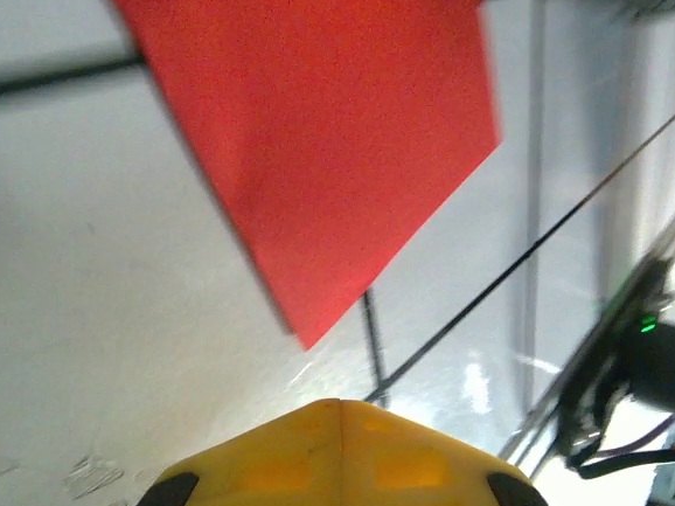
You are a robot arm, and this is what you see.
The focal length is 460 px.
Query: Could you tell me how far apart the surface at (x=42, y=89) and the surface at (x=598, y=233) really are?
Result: approx. 0.269 m
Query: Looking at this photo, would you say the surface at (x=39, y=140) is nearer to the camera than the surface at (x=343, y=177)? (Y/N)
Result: Y
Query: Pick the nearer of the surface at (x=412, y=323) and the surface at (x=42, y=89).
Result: the surface at (x=42, y=89)
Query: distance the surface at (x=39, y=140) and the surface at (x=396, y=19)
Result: approx. 0.082 m
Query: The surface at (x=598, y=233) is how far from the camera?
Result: approx. 0.257 m
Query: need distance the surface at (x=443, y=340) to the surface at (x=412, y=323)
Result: approx. 0.022 m
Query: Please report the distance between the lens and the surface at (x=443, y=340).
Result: approx. 0.160 m
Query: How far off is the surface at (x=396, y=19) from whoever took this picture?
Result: approx. 0.110 m
